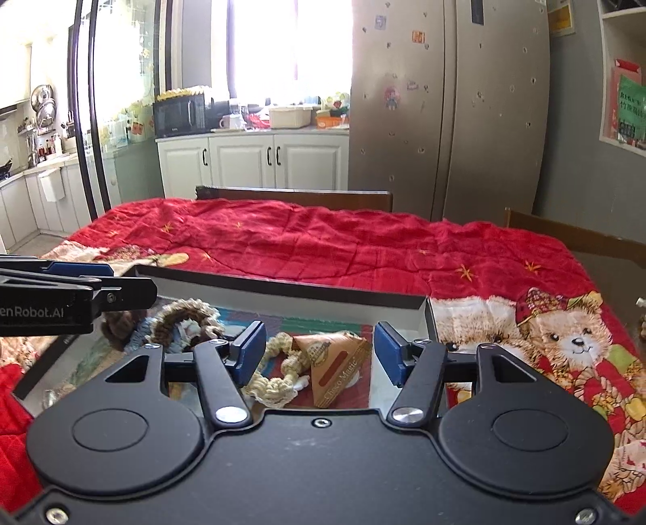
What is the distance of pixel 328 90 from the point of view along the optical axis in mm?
1800

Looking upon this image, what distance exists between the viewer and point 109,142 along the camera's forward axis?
58.95 inches

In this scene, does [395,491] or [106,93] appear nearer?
[395,491]

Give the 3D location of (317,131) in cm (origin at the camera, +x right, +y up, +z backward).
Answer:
(-2.1, 68.8, -159.8)

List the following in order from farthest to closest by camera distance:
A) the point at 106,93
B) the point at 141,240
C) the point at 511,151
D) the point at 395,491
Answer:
1. the point at 106,93
2. the point at 511,151
3. the point at 141,240
4. the point at 395,491

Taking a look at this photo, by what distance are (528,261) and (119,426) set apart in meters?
0.479

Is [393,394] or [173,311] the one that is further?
[173,311]

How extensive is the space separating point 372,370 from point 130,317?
211 mm

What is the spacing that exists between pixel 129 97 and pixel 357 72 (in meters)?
1.633

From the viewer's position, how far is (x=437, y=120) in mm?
1109

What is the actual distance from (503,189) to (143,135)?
2280 millimetres

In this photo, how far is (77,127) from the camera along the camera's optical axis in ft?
3.888

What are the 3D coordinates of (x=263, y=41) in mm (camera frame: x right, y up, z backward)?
(-423, 1555, -1775)

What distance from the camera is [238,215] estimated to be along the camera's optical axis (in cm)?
51.1

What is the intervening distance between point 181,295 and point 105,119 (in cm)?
190.5

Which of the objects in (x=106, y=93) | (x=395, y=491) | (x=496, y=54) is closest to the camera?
(x=395, y=491)

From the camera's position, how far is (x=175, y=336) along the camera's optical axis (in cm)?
23.0

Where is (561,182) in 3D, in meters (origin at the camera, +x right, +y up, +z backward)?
(1.059, 0.313, -0.983)

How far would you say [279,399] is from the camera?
0.607 feet

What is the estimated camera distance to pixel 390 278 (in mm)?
356

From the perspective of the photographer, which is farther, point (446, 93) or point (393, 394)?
point (446, 93)

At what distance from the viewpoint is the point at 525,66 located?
0.885 metres

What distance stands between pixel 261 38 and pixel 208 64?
1.450 ft
